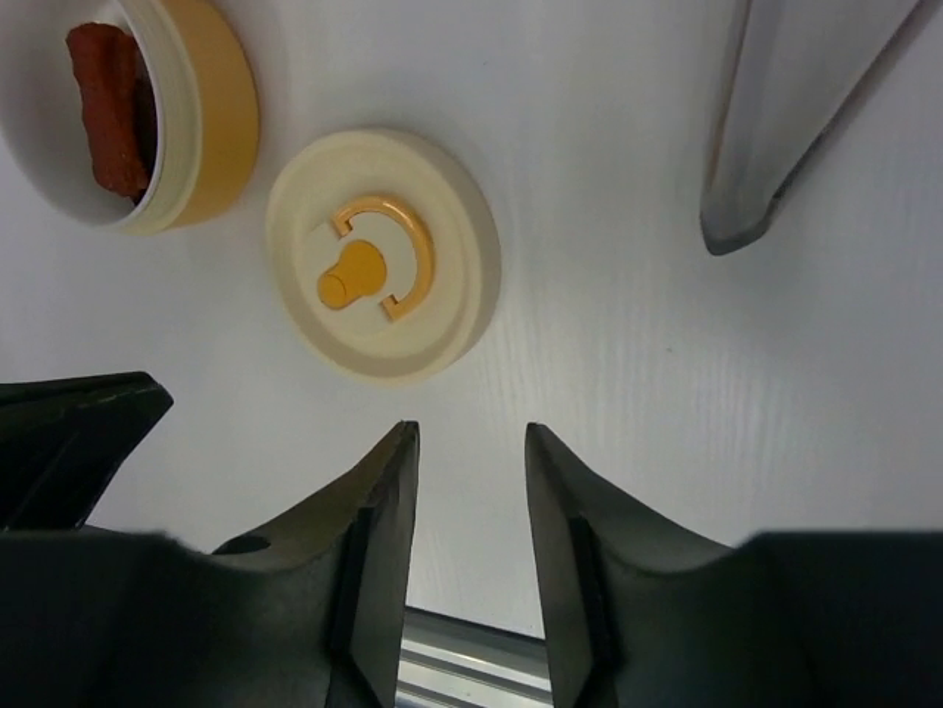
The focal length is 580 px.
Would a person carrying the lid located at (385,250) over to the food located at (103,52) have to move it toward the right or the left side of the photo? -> left
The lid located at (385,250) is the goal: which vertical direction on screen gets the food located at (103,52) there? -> down
